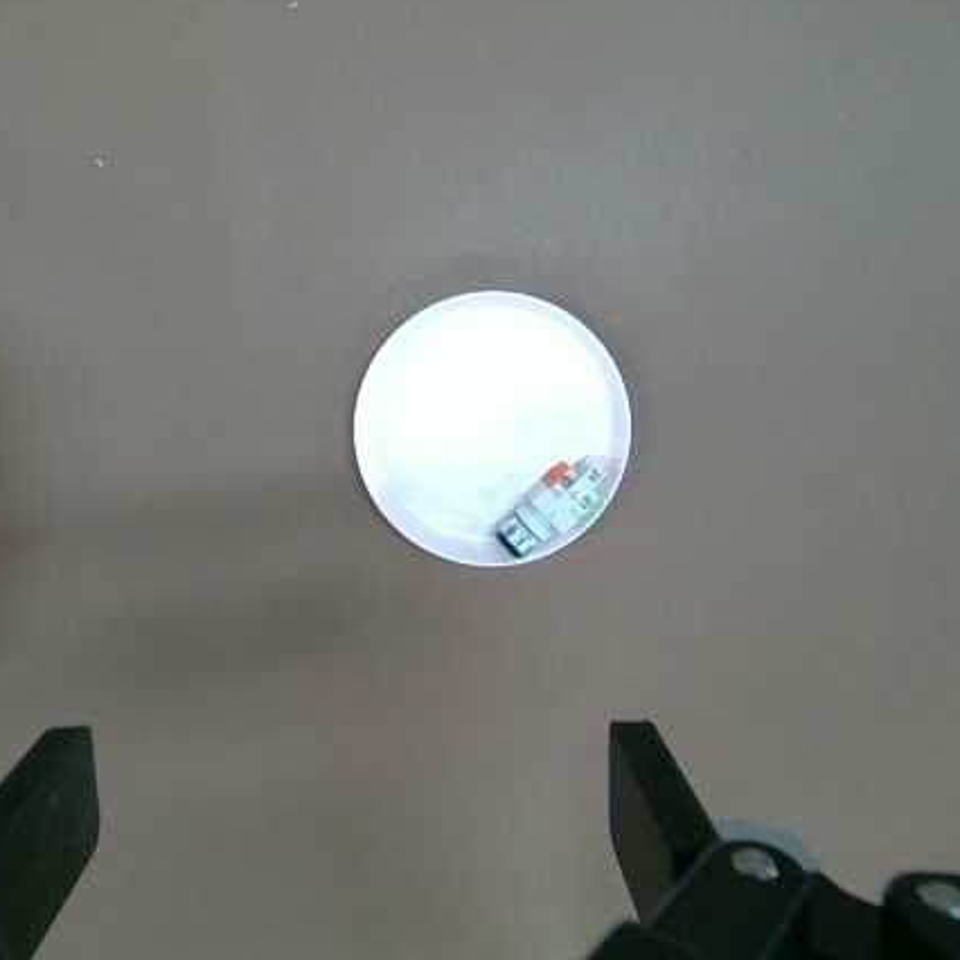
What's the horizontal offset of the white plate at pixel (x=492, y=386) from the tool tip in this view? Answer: 7.0 centimeters right
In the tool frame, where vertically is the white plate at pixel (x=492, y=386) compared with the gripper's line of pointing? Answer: 3.4 centimeters up
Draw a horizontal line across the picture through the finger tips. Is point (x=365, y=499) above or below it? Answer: above
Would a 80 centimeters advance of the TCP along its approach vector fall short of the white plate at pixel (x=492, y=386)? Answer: no
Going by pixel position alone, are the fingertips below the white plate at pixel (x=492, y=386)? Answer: yes
